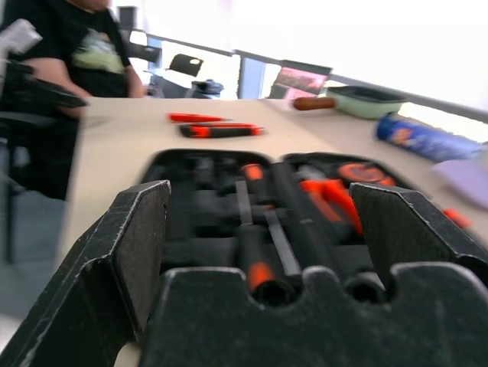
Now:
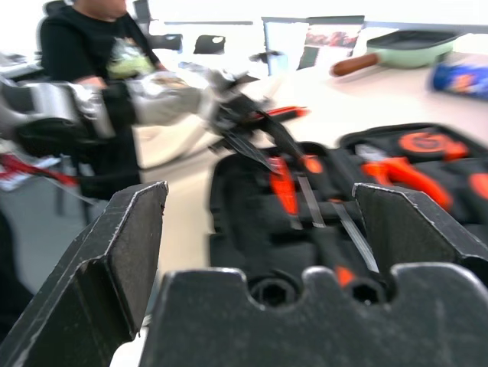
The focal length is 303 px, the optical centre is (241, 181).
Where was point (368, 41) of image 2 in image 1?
[329, 88]
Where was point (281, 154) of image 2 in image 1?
[226, 158]
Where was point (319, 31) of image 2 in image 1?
[290, 74]
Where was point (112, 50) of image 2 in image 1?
[82, 39]
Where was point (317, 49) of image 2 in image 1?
[285, 89]
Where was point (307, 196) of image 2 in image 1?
[241, 198]
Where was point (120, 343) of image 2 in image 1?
on the gripper
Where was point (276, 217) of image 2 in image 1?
[206, 211]
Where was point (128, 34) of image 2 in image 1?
[105, 30]
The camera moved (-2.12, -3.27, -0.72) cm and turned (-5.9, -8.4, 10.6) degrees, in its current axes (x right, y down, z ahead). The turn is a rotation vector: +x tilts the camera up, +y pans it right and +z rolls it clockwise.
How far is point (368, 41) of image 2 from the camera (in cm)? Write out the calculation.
Match in image 1: (329, 88)
Lens distortion: small
Corrected for the turn = (329, 88) rotated by (5.9, 8.4, -10.6) degrees = (360, 26)
Disparity in y = 26 - 41 = -15 px
Pixels from centre = 26 - 181 = -155 px
Depth = (focal length * move down - pixels from centre * move ahead) / disparity = (303 * (-3.27) - (-155) * (-0.72)) / (-15) = (-990.81 - 111.6) / (-15) = -1102.41 / (-15) = 73.5 cm
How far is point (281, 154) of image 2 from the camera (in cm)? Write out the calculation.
Match in image 1: (226, 158)
Lens distortion: small
Corrected for the turn = (226, 158) rotated by (5.9, 8.4, -10.6) degrees = (263, 125)
Disparity in y = 125 - 154 = -29 px
Pixels from centre = 125 - 181 = -56 px
Depth = (focal length * move down - pixels from centre * move ahead) / disparity = (303 * (-3.27) - (-56) * (-0.72)) / (-29) = (-990.81 - 40.32) / (-29) = -1031.13 / (-29) = 35.6 cm
